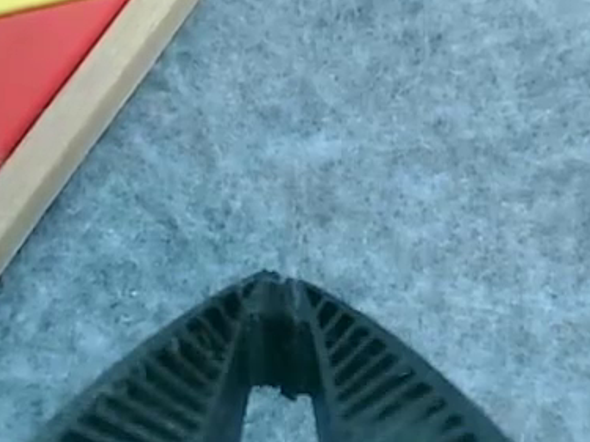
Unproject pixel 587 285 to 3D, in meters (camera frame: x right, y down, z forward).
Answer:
(0.062, 0.014, 0.149)

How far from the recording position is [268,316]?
0.118 metres

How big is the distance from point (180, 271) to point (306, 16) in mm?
66

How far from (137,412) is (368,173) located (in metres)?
0.079

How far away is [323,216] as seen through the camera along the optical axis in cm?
15.5

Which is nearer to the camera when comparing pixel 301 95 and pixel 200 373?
pixel 200 373

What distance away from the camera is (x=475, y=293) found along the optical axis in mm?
150

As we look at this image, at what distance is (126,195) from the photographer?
160 mm

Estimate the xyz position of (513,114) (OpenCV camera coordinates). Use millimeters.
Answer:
(49, -24, 156)

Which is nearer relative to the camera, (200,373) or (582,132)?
(200,373)

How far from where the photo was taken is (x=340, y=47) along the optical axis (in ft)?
0.535

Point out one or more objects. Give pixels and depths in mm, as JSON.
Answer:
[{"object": "tray", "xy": [44, 176], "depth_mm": 153}]

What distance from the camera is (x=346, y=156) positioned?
0.158 metres

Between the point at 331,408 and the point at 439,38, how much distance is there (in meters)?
0.097

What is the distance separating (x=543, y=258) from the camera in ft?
0.493

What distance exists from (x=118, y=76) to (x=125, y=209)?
30mm

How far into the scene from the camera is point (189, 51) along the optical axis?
16.6 centimetres
